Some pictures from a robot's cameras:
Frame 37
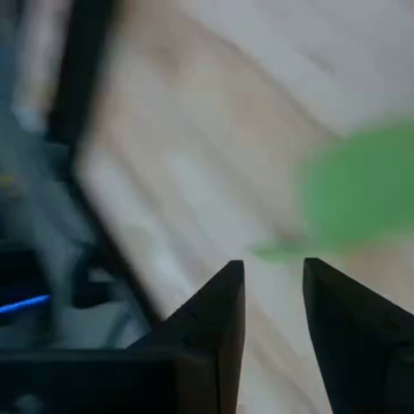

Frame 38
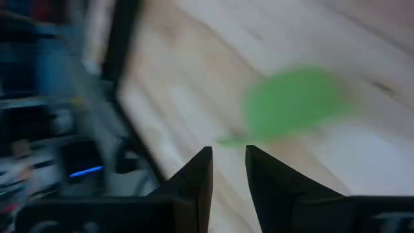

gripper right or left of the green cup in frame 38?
left
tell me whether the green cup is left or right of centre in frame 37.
right
